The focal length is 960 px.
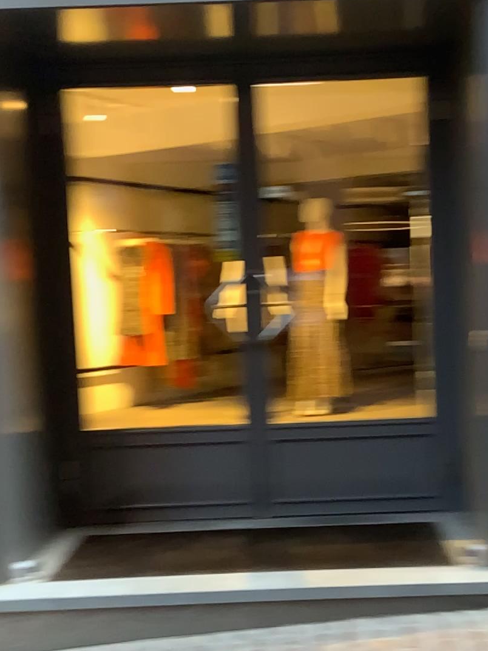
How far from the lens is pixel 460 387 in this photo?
4638mm

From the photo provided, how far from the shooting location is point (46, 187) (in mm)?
4688

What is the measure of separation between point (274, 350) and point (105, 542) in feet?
3.91

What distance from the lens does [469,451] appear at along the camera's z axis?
4.65 m

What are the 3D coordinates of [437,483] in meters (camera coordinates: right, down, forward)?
(0.95, 0.78, 4.69)

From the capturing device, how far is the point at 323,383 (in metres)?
4.72

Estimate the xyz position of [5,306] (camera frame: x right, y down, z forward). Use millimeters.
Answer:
(-963, -79, 3984)

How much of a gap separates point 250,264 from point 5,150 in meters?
1.28

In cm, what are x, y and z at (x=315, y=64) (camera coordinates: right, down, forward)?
(33, -121, 448)

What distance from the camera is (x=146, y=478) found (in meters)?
4.74

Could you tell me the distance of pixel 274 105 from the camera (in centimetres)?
466

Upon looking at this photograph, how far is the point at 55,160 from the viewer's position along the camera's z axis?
4.72m

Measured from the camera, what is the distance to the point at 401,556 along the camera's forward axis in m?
3.98

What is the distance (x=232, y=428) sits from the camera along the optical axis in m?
4.70
